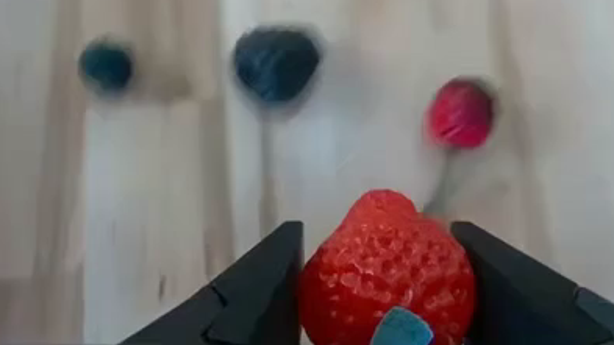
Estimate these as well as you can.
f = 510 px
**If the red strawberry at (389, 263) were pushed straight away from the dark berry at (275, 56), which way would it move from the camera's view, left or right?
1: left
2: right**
2: right

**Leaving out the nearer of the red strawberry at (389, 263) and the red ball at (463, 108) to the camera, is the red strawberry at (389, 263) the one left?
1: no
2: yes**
1: no

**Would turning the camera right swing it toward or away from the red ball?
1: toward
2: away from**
1: toward

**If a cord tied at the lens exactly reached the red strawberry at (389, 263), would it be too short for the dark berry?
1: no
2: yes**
2: yes

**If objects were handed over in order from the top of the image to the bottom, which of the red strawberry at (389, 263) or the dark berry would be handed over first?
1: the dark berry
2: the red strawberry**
1: the dark berry

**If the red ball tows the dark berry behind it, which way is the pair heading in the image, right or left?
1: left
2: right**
2: right

